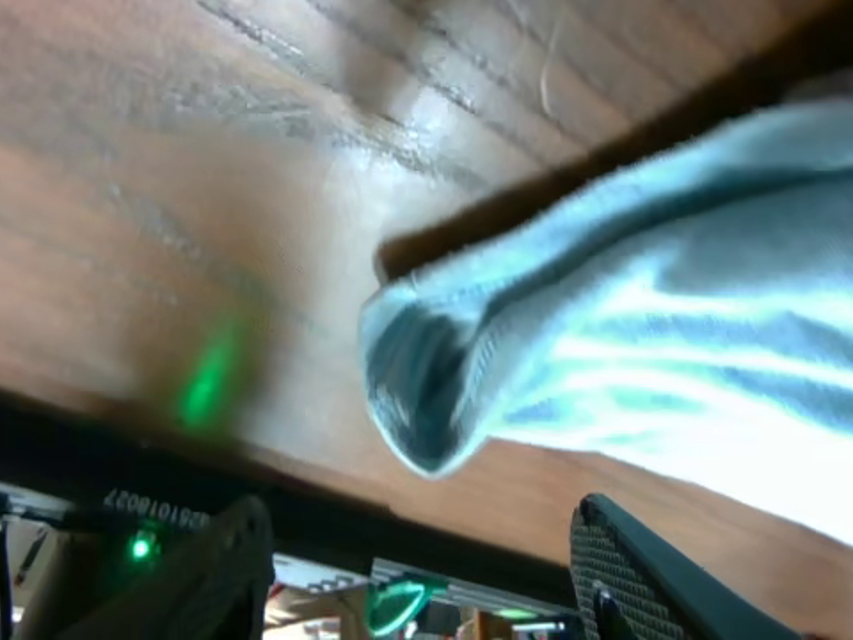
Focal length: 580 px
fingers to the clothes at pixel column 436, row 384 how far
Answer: 39 millimeters
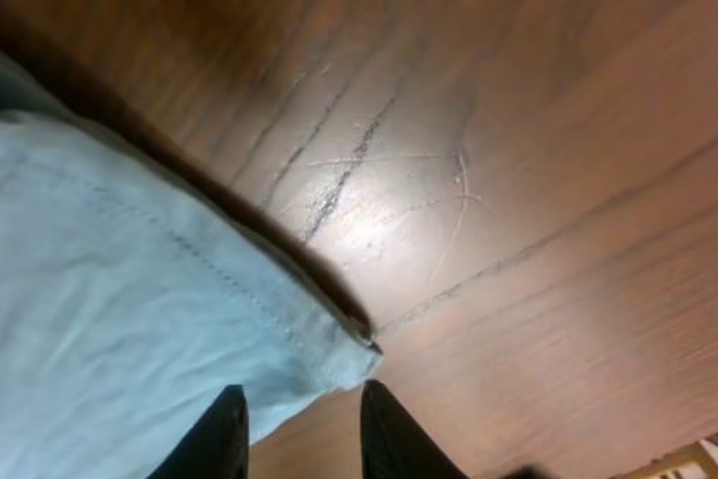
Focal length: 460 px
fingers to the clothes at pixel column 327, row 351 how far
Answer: 59 millimeters
